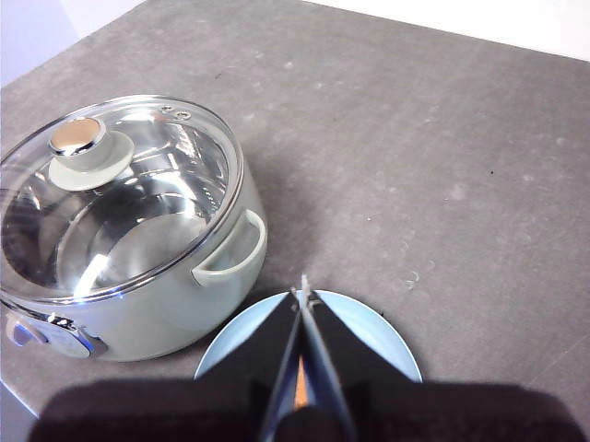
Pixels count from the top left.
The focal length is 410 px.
Which is nearer in depth, the table at (442,138) or the point at (485,59)?

the table at (442,138)

Which is nearer in depth, the point at (194,314) or the point at (544,15)?

the point at (194,314)

Which is nearer in depth, the point at (209,126) or the point at (416,139)?

the point at (209,126)

Which is nearer in depth, the point at (85,141) or the point at (212,75)?

the point at (85,141)

Estimate the true distance between the point at (485,59) and the table at (442,138). In mm, please. No need to be exact. Write numbers in words.

two hundred one millimetres

How much distance lies between the point at (194,314) and the point at (416,139), point to point (mm)? No need to be exact. Write numbers in words.

three hundred seventy-two millimetres

Give an estimate of the distance between the point at (212,75) and the point at (544,15). In mm, please. No need to be exact. Write numbers in words.

five hundred twenty-four millimetres

What is the direct line distance between the point at (209,126) and the point at (85,141) (mm)? No need to be exact. Write numbers in words.

one hundred seventeen millimetres

